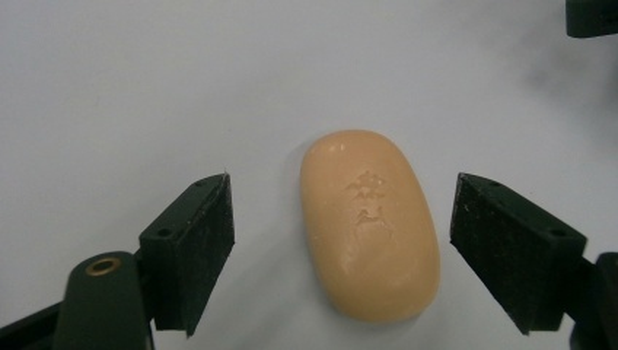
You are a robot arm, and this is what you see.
Query: Estimate depth: the soap bar at (x=368, y=225). Answer in mm. Reply in plain English.
Result: Somewhere near 131 millimetres.
Query: For my depth test, please say which of the spot at pixel (x=59, y=104) and the spot at pixel (x=127, y=250) is the farther object. Reply in plain English.
Result: That would be the spot at pixel (x=59, y=104).
Query: I need to know which of the spot at pixel (x=86, y=235) and the spot at pixel (x=174, y=94) is farther from the camera. Reply in plain English.
Result: It would be the spot at pixel (x=174, y=94).
Query: Estimate, in the real 3D scene, the distance from the spot at pixel (x=86, y=235) to the soap bar at (x=368, y=225). Answer in mm. Reply in plain English.
Result: Close to 130 millimetres.
Query: Tell me if the spot at pixel (x=35, y=101) is beyond 300 millimetres from the camera.
Result: no
Query: From where this photo was taken, how far away is the spot at pixel (x=187, y=96)? Answer in mm. Reply in plain English.
Result: I'd say 188 millimetres.
Query: What is the true 3D distance from the spot at pixel (x=174, y=94) to the spot at pixel (x=255, y=63)? Answer in mm. Reply in plain English.
Result: roughly 54 millimetres
Query: Say the depth of the spot at pixel (x=255, y=63). Answer in mm. Reply in plain English.
Result: The spot at pixel (x=255, y=63) sits about 205 millimetres away.
